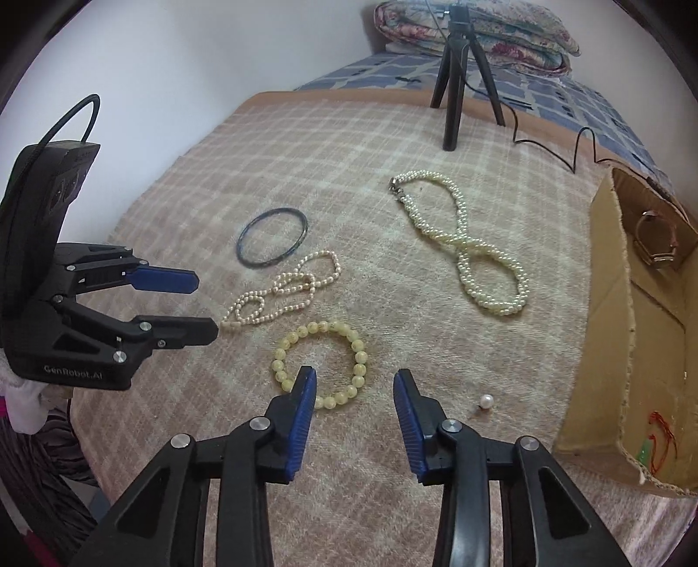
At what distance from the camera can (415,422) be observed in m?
0.078

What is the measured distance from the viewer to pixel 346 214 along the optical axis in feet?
0.744

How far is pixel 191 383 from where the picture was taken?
6.95 inches

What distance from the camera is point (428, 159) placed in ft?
0.829

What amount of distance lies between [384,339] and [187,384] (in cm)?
15.5

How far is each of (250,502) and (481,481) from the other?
0.055 metres

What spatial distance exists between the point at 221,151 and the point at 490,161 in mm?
404

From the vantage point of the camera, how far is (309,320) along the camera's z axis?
184 mm

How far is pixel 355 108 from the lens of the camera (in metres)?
0.350

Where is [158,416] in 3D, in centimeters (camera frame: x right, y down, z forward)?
(-16.2, 9.5, 16.8)

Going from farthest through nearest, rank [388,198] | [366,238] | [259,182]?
[259,182] > [388,198] > [366,238]

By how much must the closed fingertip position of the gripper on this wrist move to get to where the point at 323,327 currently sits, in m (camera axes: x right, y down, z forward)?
(-0.020, -0.020, 0.046)

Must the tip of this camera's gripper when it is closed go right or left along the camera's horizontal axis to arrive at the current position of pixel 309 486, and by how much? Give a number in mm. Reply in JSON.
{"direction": "left", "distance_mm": 26}

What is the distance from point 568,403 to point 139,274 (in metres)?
0.305

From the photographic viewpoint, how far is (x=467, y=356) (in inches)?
5.97

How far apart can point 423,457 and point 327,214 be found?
0.694 feet

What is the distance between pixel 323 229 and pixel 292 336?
100 millimetres

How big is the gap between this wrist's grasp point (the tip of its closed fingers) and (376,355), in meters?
0.036

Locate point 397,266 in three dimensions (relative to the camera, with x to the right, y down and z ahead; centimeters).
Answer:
(3.4, -2.6, 19.1)

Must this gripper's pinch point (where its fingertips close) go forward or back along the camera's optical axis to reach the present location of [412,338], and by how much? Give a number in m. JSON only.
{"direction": "forward", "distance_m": 0.035}

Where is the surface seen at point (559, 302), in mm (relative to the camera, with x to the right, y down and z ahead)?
(153, -1, 154)

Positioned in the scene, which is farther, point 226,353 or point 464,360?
point 226,353

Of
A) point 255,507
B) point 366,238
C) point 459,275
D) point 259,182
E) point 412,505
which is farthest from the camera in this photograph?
point 259,182

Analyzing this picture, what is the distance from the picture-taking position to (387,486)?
0.411ft

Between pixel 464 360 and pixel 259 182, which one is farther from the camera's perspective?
pixel 259 182

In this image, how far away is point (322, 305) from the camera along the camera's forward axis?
187mm

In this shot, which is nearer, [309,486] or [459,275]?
[309,486]
